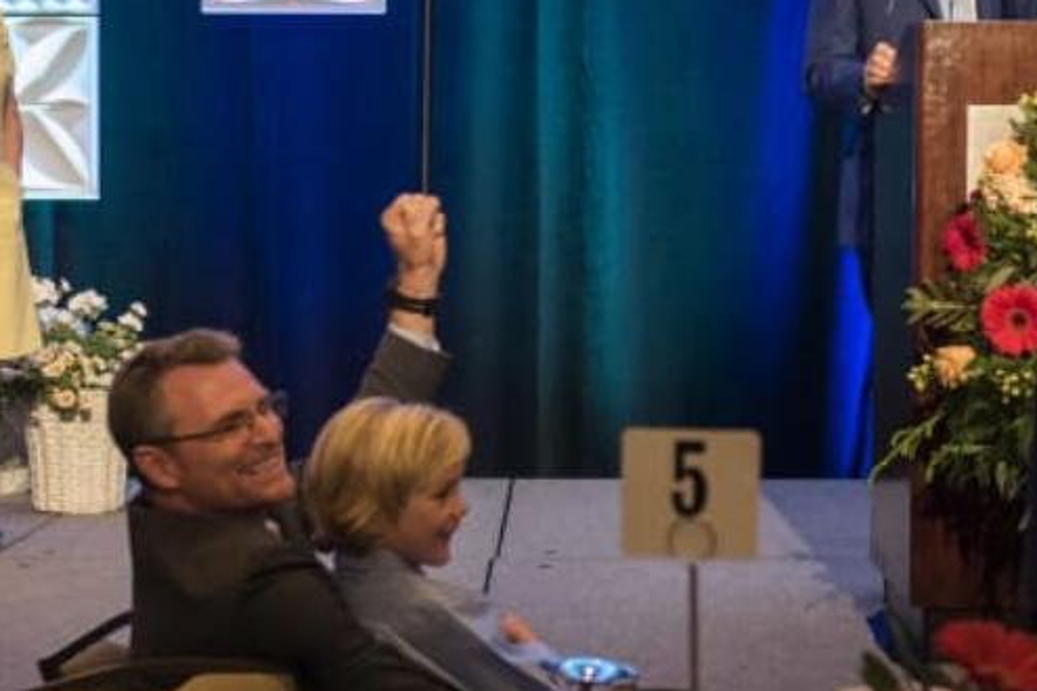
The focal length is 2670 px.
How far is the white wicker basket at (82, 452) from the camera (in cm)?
677.0
